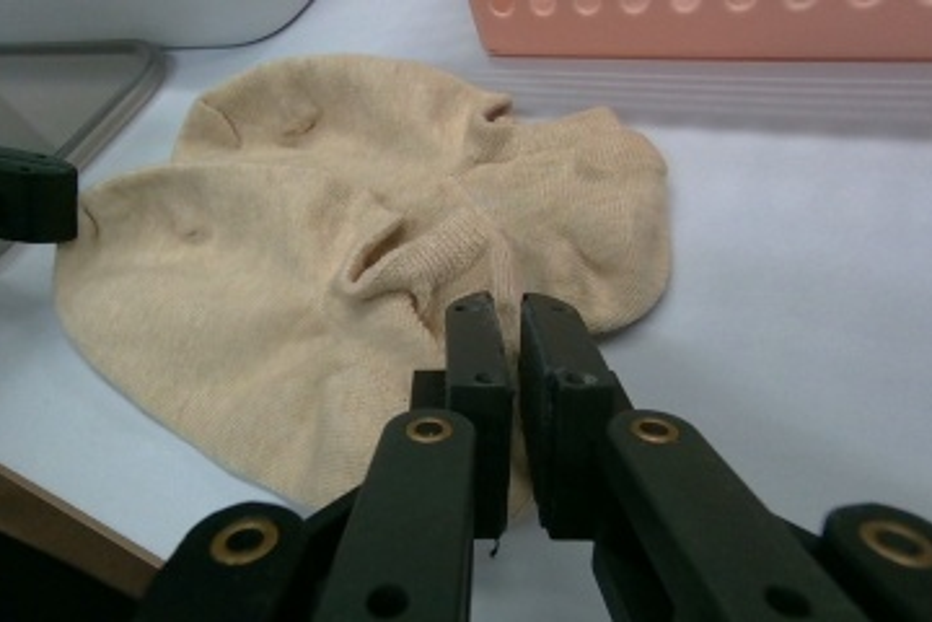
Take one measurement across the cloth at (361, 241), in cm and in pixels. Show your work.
Real size ≈ 15.2 cm
Opposite edges: (116, 386), (571, 117)
Apparent size = √((571 − 116)² + (386 − 117)²) = 529 px
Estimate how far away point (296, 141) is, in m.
0.201
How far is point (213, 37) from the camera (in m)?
0.272
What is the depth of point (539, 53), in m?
0.200
